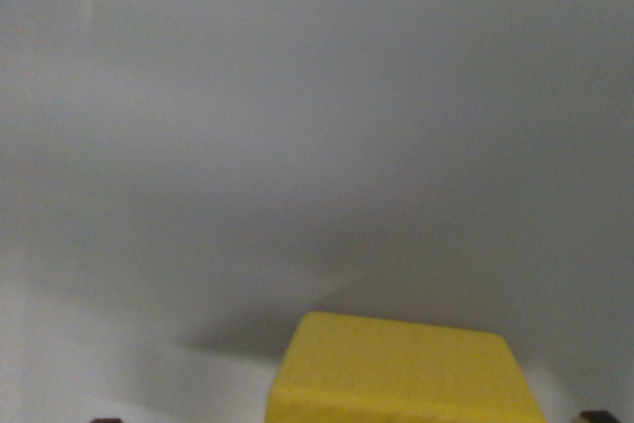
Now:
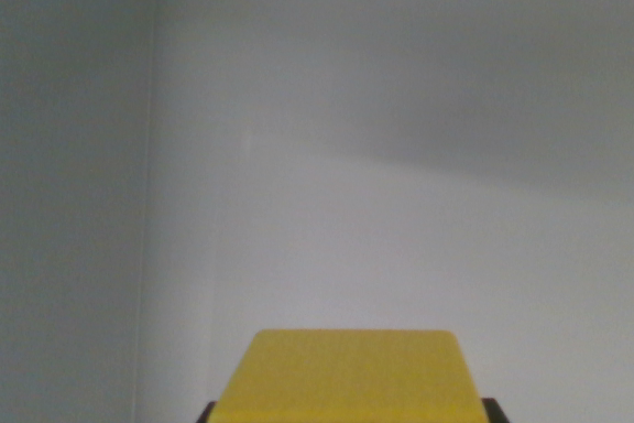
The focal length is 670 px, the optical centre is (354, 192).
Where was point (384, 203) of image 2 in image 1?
[375, 130]
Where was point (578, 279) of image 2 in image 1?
out of view
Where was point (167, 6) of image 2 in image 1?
out of view
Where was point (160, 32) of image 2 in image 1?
out of view
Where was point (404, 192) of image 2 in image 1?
[416, 107]
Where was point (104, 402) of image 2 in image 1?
out of view
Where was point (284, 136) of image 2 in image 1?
out of view
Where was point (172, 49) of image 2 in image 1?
out of view
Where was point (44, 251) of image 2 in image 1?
out of view
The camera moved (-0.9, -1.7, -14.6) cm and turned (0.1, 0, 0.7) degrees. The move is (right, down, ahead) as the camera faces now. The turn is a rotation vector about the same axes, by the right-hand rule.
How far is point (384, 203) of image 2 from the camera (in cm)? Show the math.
Match in image 1: (375, 130)
Lens distortion: small
Without the rotation = (375, 130) rotated by (-0.1, 0, -0.7) degrees = (374, 131)
Disparity in y = 131 − 203 = -72 px
Pixels from centre = 131 − 192 = -61 px
Depth = (focal length × move down − pixels from centre × move ahead) ÷ disparity = (670 × (-1.7) − (-61) × (-14.6)) ÷ (-72) = (-1139 − 890.6) ÷ (-72) = -2029.6 ÷ (-72) = 28.2 cm
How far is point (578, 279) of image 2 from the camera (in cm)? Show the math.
Match in image 1: out of view, so can't triangulate
Depth ≈ 28.6 cm
